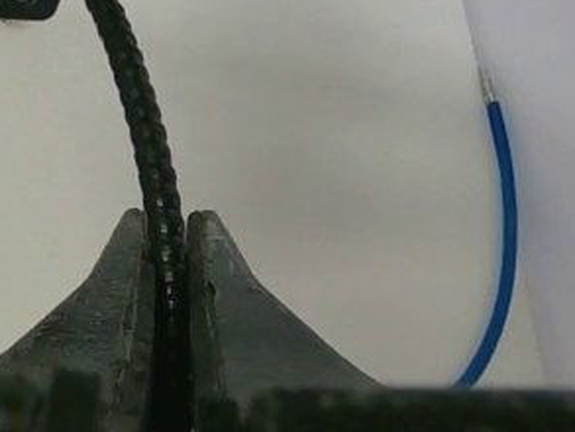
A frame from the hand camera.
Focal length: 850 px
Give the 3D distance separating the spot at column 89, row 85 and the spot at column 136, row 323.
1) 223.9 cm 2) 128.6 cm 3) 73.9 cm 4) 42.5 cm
4
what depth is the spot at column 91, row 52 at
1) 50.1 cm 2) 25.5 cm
1
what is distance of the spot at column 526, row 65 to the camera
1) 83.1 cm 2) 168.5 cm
1
